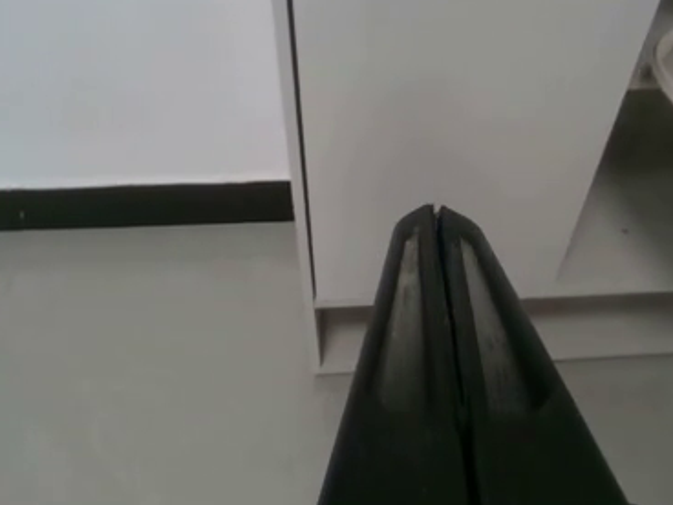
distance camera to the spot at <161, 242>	735 millimetres
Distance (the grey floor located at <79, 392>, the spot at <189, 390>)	110 millimetres
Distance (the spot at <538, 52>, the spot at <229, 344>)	439 millimetres
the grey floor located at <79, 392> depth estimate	624 millimetres
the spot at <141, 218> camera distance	735 millimetres
